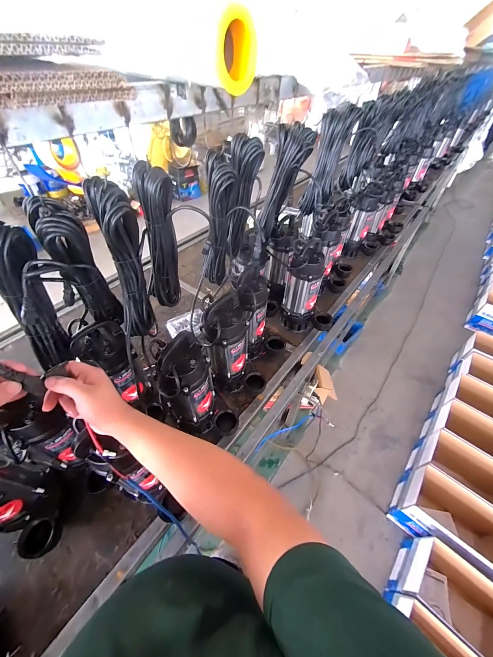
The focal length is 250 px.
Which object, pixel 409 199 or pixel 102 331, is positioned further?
pixel 409 199

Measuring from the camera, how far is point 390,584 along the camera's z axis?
3.671ft

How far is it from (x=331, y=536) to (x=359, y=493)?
26.5cm

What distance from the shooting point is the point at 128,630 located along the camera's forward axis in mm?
294

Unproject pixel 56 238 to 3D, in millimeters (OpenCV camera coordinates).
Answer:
(-299, -141, 398)

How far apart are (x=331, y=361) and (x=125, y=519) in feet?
5.387

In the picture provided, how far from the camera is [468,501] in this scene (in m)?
1.239

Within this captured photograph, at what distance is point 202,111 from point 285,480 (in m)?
1.599

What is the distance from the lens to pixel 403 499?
1224 mm

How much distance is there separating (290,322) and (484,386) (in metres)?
1.585

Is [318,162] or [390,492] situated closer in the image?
[318,162]

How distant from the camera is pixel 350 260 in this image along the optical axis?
1.476 m

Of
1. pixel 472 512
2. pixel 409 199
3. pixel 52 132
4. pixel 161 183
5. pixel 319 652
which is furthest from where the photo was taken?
pixel 409 199

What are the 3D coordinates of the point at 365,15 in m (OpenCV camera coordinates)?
(0.802, -2.115, 1.708)

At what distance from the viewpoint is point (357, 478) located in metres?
1.429

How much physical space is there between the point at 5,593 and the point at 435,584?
155.4 cm

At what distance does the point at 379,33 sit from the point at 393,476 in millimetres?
2872

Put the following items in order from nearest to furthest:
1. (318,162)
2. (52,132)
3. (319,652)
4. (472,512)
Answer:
(319,652) → (52,132) → (318,162) → (472,512)

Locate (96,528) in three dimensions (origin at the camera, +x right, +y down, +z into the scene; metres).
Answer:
(-0.382, 0.509, 0.645)

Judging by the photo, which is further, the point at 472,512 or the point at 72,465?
the point at 472,512

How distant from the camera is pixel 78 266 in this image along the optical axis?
17.81 inches

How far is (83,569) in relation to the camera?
1.951ft

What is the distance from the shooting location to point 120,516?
66.7 cm
